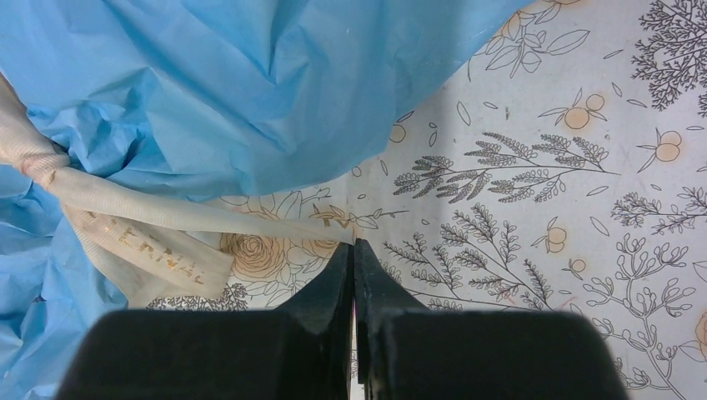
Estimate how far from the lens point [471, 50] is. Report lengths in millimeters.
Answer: Point [471, 50] is at a depth of 157 mm.
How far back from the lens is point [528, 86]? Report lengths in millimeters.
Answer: The estimated depth of point [528, 86] from the camera is 176 mm.
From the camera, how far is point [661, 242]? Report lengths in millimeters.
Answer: The depth of point [661, 242] is 183 mm.
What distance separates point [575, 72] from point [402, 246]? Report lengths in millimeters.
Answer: Measured point to point, point [575, 72] and point [402, 246] are 121 mm apart.
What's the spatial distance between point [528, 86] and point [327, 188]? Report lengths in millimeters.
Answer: From point [528, 86] to point [327, 188] it is 113 mm.
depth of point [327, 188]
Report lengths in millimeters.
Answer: As far as I can tell, point [327, 188] is 192 mm from the camera.
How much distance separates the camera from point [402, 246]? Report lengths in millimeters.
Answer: The estimated depth of point [402, 246] from the camera is 193 mm.
